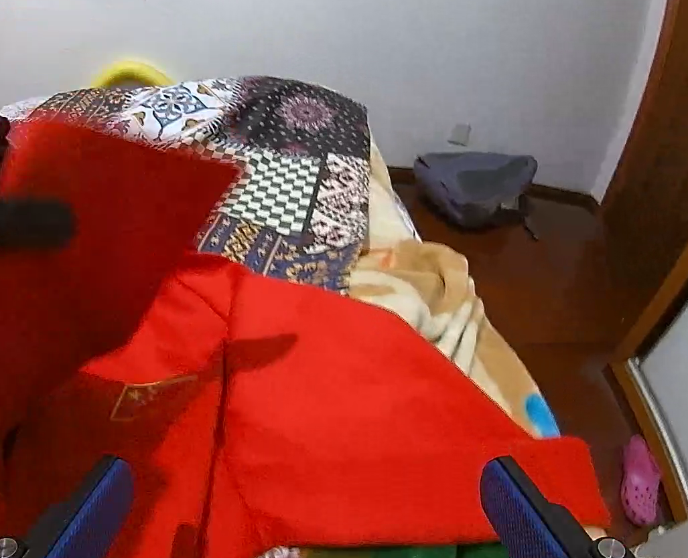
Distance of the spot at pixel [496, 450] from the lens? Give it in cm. 21.3 cm or so.
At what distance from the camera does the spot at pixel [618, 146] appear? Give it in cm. Roughly 167.2 cm.
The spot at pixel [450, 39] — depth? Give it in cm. Looks like 132.1 cm.
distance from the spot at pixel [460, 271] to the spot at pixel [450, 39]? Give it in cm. I get 133.0 cm.
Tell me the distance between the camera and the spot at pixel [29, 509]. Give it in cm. It's about 14.6 cm away.
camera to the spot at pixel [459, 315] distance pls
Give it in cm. Approximately 33.2 cm.
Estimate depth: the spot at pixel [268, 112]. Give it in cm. Approximately 64.2 cm.
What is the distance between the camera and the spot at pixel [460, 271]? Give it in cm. Depth: 38.6 cm.
